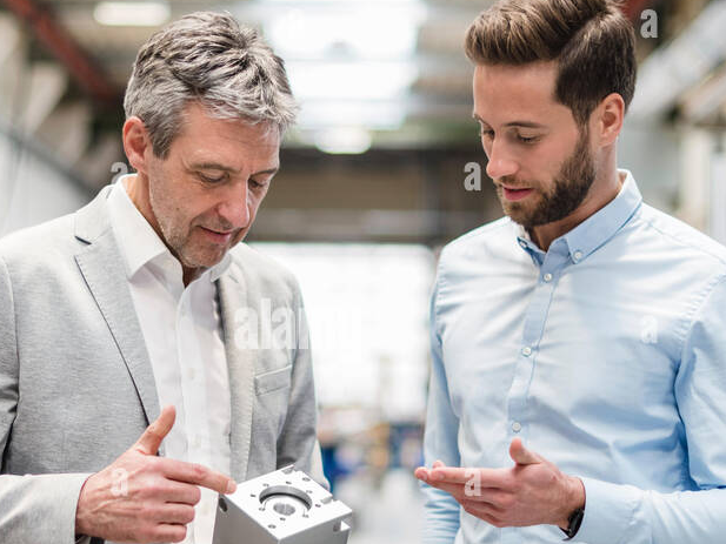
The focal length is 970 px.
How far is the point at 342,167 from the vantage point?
14.9 meters

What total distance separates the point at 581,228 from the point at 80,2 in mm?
8930

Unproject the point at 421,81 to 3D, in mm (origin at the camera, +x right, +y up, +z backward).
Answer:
(694, 2283, -12259)

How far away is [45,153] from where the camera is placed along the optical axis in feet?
38.6

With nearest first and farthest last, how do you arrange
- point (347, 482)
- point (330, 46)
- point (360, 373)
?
point (330, 46), point (347, 482), point (360, 373)

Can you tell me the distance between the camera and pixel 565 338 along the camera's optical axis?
1.43 meters

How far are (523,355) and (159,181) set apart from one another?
0.59 m

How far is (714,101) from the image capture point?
6729 mm

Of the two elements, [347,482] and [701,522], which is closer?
[701,522]

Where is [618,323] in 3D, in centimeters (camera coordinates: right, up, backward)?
(36, -8, -140)

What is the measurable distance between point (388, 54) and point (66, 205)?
497 cm

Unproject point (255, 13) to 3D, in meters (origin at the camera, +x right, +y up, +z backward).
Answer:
(-0.99, 2.33, -9.14)

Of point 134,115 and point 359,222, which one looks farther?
point 359,222

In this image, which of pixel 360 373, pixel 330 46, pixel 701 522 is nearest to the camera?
pixel 701 522

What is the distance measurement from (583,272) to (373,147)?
13.3m

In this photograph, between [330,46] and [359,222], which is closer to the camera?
[330,46]

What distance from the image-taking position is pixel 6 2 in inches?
338

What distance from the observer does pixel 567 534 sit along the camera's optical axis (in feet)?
4.18

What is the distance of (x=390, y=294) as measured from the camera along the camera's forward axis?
1515 cm

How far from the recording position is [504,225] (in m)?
1.61

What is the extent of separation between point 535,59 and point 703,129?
879cm

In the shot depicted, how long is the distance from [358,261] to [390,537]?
5469 millimetres

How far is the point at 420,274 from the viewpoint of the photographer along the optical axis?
48.7 ft
